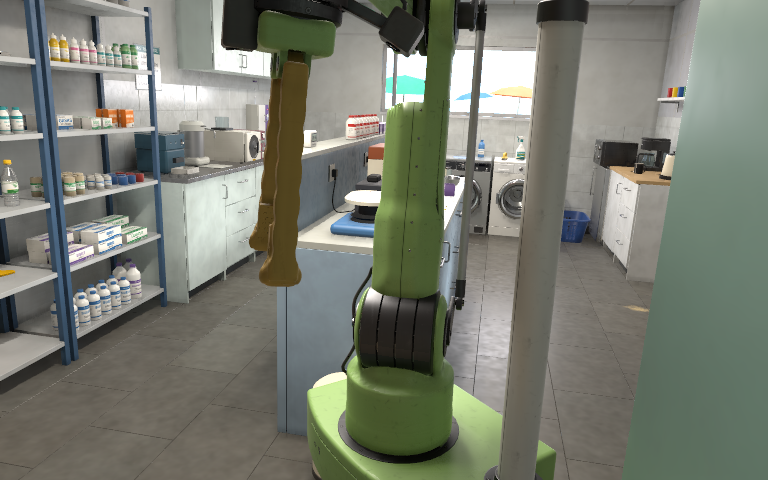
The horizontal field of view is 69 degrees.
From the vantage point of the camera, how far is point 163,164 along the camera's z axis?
12.683 feet

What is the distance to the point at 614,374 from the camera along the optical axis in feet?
10.329

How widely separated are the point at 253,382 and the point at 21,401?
106.0 centimetres

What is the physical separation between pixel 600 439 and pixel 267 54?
4.402m

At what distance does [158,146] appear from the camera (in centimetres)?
360.8

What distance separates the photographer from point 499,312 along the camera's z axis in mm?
4020

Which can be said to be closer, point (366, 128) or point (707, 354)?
point (707, 354)

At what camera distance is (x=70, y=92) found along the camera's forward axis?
3.365 meters

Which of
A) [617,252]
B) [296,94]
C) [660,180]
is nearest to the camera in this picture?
[296,94]

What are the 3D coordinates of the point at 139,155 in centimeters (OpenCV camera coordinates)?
(-169.8, -58.7, 388.7)

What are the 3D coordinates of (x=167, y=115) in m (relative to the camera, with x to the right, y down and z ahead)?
(-1.687, -0.970, 4.363)

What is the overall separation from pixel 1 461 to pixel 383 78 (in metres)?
5.613

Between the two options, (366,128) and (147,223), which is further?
(147,223)

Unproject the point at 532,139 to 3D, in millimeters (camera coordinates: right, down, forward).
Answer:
(180, -122, 680)

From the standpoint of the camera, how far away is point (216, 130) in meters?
4.702

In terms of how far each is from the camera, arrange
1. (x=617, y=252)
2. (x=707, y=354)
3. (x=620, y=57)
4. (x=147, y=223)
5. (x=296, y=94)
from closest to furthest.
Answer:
(x=707, y=354) < (x=296, y=94) < (x=147, y=223) < (x=617, y=252) < (x=620, y=57)

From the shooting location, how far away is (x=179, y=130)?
172.21 inches

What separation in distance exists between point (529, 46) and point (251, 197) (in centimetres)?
367.7

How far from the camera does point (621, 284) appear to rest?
479.2 cm

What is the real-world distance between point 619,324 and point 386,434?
3459 millimetres

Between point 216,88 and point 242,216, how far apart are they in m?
1.307

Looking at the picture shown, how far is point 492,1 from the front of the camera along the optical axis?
242.66 inches

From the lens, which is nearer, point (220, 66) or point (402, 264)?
point (402, 264)
